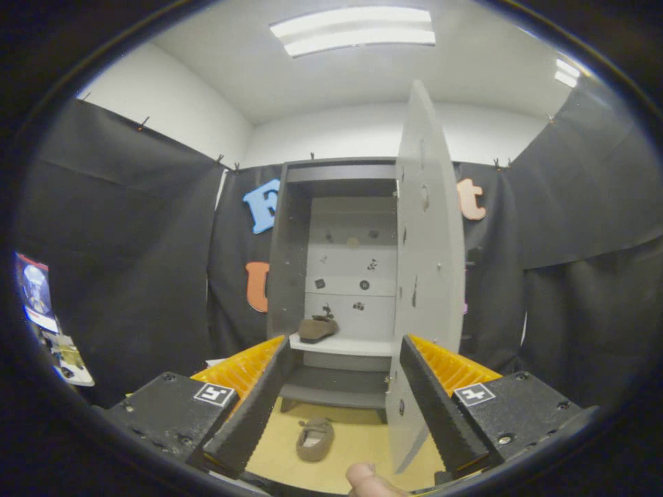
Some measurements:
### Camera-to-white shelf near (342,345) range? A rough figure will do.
Approximately 623 mm

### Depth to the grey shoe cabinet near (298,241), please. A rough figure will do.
Approximately 810 mm

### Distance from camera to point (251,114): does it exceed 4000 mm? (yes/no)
No

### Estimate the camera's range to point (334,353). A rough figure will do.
Approximately 568 mm

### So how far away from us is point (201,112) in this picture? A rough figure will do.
Approximately 1311 mm

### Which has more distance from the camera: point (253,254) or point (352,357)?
Point (253,254)

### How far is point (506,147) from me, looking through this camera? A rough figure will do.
Approximately 1091 mm

